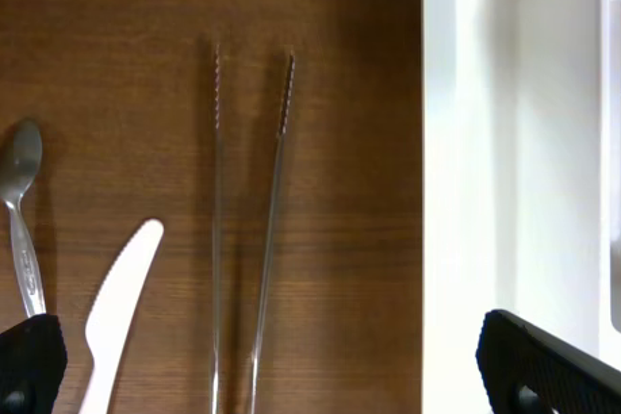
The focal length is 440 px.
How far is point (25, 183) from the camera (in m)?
0.234
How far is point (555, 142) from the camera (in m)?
0.233
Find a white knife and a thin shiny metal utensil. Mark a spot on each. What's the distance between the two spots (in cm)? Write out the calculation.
White knife: pixel (115, 303), depth: about 23.8 cm
Thin shiny metal utensil: pixel (290, 79), depth: about 24.8 cm
Offset across the image: about 15.6 cm
Depth offset = 24.8 - 23.8 = 1.0 cm
Straight-line distance = sqrt(offset across the image^2 + depth offset^2) = sqrt(15.6^2 + 1.0^2) = 15.6 cm
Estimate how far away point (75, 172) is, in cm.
23.8
